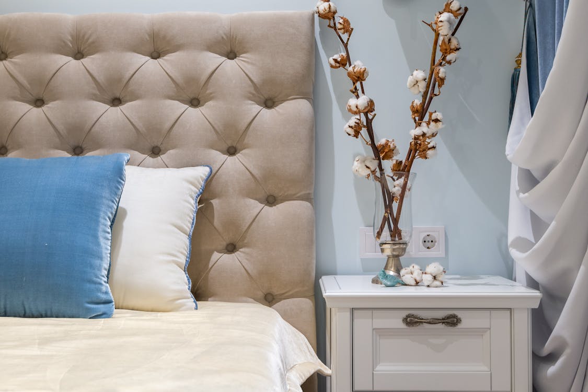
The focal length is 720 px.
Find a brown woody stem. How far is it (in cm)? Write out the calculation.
Pixel: (373, 146)
Opposite edges: (333, 19), (393, 234)
Span in pixels = sqrt((393 - 333)^2 + (234 - 19)^2) = 223 px
True span: about 58.1 cm
Distance = focal length * true span / span in pixels = 720 * 58.1 / 223 = 187.6 cm
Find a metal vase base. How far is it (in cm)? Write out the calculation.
Pixel: (391, 258)
Opposite edges: (381, 284), (399, 242)
Span in pixels = sqrt((399 - 381)^2 + (284 - 242)^2) = 46 px
True span: about 11.7 cm
Distance = focal length * true span / span in pixels = 720 * 11.7 / 46 = 183.1 cm
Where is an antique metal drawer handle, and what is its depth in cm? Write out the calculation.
Pixel: (421, 321)
Opposite edges: (402, 320), (461, 320)
Span in pixels = 461 - 402 = 59 px
True span: about 14.2 cm
Distance = focal length * true span / span in pixels = 720 * 14.2 / 59 = 173.3 cm
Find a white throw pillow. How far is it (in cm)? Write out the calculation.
Pixel: (156, 239)
Opposite edges: (144, 310), (166, 169)
Span in pixels = sqrt((166 - 144)^2 + (310 - 169)^2) = 143 px
True span: about 35.0 cm
Distance = focal length * true span / span in pixels = 720 * 35.0 / 143 = 176.2 cm
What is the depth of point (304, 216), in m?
1.967
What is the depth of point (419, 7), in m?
2.062
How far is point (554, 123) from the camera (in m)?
1.738
